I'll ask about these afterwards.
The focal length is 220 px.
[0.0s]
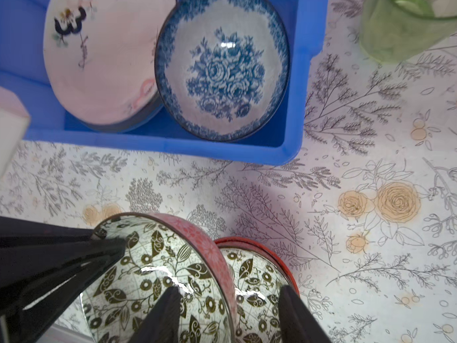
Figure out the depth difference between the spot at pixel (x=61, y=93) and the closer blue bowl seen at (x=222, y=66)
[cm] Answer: 6.1 centimetres.
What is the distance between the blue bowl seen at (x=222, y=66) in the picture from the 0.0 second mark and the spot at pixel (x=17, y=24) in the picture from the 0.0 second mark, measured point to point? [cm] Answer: 27.1 centimetres.
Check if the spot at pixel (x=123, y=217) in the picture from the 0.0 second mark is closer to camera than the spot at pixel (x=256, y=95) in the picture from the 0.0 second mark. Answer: Yes.
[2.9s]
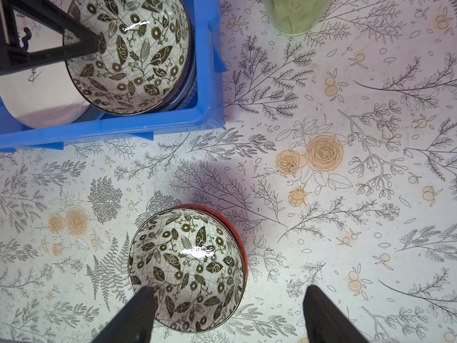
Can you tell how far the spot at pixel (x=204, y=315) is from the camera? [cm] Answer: 22.5 centimetres.
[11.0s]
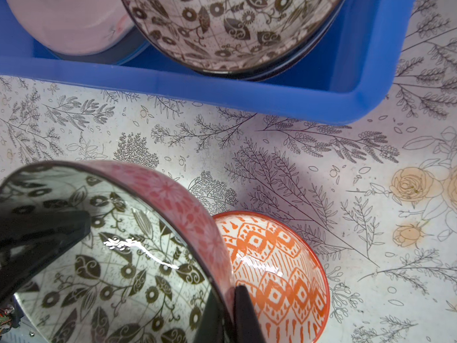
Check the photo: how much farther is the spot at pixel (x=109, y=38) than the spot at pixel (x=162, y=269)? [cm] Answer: 4.7 centimetres.
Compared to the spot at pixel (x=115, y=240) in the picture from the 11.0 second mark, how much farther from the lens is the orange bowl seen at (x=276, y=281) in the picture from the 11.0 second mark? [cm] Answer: 7.0 centimetres.
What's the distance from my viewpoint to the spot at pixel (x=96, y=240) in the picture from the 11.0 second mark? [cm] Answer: 13.5 centimetres.
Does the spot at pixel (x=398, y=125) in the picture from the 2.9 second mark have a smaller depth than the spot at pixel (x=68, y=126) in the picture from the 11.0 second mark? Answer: Yes.
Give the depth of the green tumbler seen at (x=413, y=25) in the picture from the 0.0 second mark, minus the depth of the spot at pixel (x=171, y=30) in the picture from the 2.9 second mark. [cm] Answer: -6.9 centimetres.
